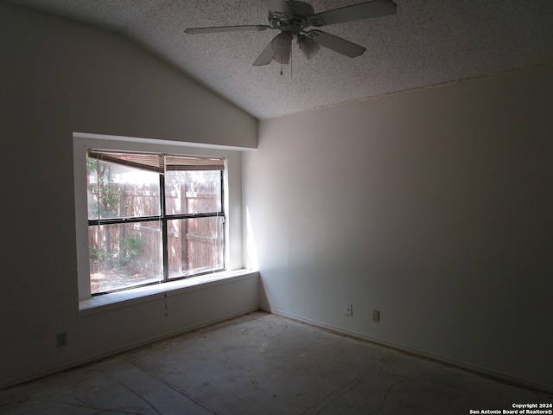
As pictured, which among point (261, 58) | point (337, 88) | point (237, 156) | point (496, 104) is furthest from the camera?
point (237, 156)

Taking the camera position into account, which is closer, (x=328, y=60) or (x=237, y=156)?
(x=328, y=60)

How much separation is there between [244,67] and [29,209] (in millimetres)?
2153

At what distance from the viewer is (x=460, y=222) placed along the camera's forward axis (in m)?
3.21

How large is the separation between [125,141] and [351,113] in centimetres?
226

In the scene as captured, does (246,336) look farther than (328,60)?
Yes

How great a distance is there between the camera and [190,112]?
406 cm

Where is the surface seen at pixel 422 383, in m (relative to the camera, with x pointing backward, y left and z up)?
(-3.01, -1.12, -1.35)

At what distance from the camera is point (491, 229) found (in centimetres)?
306

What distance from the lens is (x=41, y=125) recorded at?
310 centimetres

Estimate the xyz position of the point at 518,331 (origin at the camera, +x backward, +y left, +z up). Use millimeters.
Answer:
(-2961, -1819, -934)

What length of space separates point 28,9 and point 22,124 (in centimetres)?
87

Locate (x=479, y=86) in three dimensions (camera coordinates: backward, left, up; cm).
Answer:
(-307, -158, 94)

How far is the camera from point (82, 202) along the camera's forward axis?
3693mm

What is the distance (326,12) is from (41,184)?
2.54 m

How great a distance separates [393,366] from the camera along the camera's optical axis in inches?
130

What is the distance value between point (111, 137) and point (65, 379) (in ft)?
6.76

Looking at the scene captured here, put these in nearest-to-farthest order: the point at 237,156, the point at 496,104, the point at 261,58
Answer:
the point at 261,58, the point at 496,104, the point at 237,156

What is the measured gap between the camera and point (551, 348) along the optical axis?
111 inches

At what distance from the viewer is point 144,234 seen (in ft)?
13.9

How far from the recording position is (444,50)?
2.83 metres

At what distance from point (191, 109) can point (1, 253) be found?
212 cm
